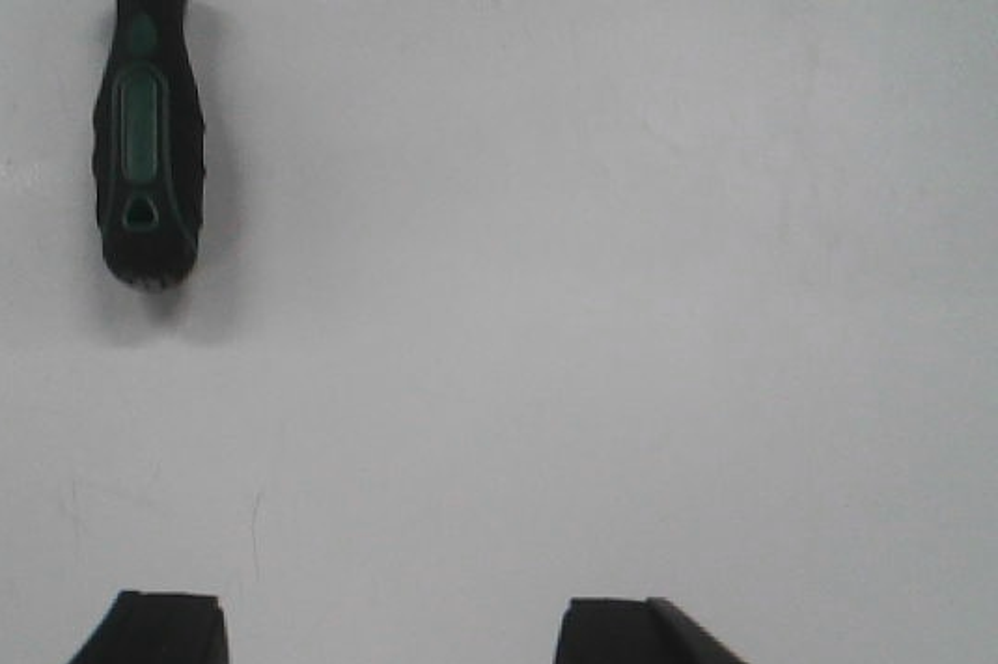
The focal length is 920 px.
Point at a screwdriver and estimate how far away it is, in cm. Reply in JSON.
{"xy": [146, 163], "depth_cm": 26.8}
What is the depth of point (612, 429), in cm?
27.3
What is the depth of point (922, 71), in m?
0.30
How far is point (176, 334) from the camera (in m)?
0.28
